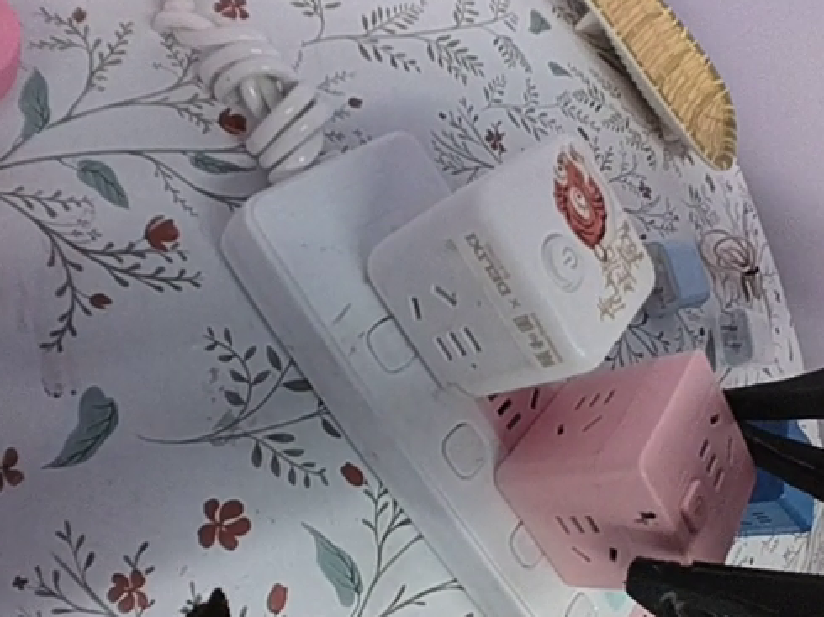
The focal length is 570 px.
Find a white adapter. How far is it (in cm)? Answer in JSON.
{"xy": [517, 281], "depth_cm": 13.6}
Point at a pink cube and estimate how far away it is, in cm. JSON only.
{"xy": [633, 466], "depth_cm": 14.6}
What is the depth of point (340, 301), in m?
0.17
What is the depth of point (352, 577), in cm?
18.0
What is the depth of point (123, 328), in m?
0.15
